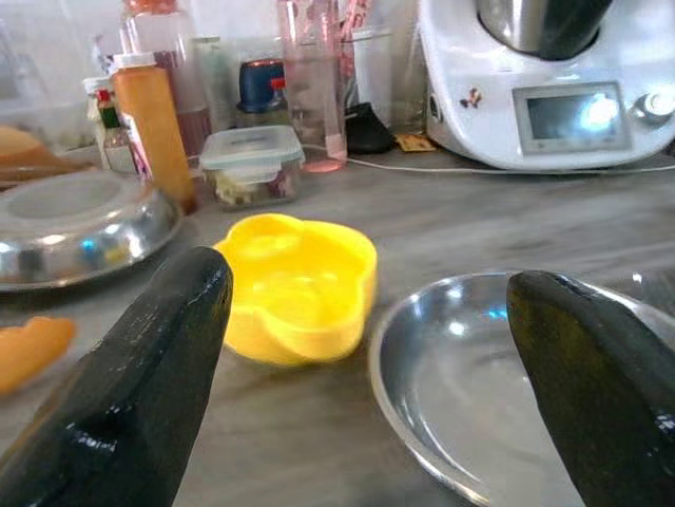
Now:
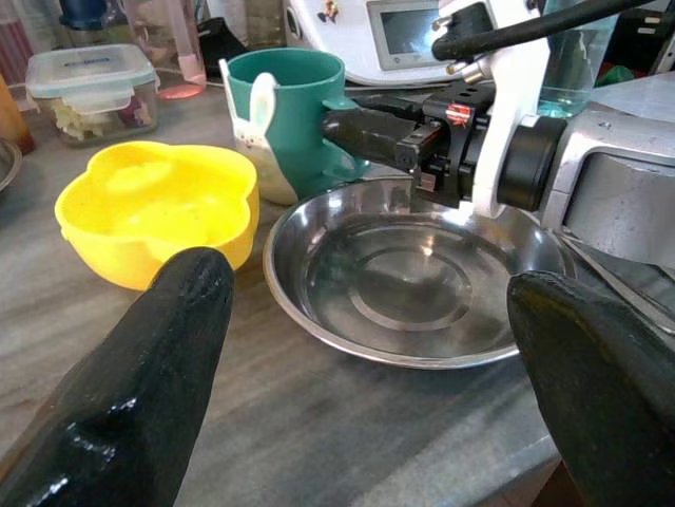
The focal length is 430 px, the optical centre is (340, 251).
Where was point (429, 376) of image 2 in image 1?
out of view
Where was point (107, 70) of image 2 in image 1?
[263, 147]
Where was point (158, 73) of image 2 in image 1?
[305, 150]
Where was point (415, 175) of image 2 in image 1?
hidden
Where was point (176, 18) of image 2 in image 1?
[328, 103]
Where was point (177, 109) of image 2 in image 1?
[317, 182]
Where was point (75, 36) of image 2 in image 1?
[246, 118]
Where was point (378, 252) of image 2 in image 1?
[496, 356]
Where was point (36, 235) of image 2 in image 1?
hidden
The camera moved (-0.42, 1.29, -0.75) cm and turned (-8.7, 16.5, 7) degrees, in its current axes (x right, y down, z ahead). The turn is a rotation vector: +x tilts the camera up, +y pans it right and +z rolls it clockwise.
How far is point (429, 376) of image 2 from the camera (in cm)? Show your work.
In image 1: out of view, so can't triangulate
Estimated depth ≈ 20.1 cm
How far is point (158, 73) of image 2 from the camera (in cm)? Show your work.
In image 1: (305, 150)
Lens distortion: small
Corrected for the turn = (305, 150) rotated by (8.7, -16.5, -7) degrees = (150, 81)
Shift in x = 150 − 158 = -8 px, too small to triangulate
Estimated depth ≈ 51.7 cm
